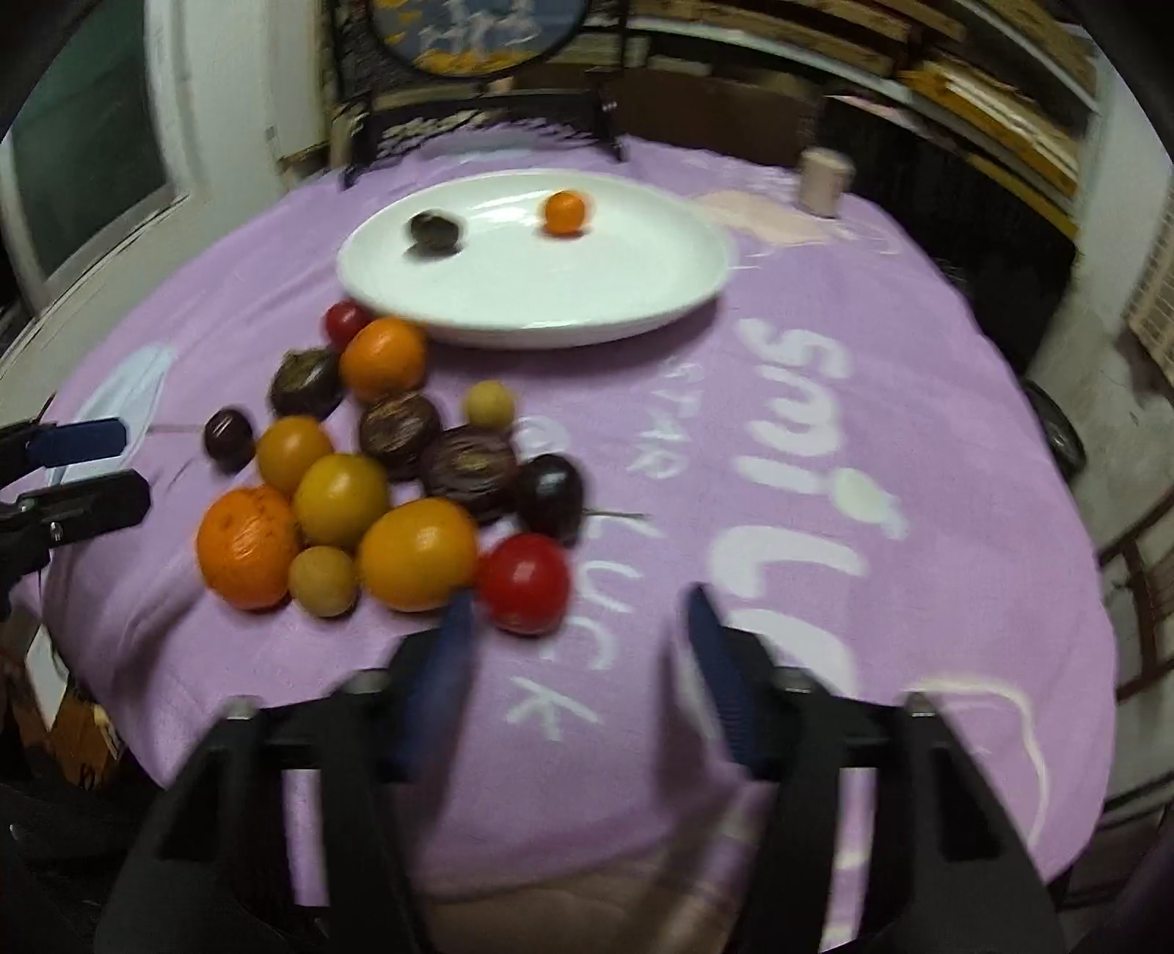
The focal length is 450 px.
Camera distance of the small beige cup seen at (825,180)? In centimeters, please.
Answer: 40.6 cm
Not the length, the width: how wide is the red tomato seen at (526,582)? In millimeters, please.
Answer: 29 mm
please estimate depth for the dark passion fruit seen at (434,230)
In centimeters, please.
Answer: 25.9 cm
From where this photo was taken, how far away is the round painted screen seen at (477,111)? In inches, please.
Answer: 18.1 in
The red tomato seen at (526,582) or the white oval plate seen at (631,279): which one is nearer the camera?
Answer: The red tomato
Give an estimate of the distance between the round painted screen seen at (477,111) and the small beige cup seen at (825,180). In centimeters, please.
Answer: 47.3 cm
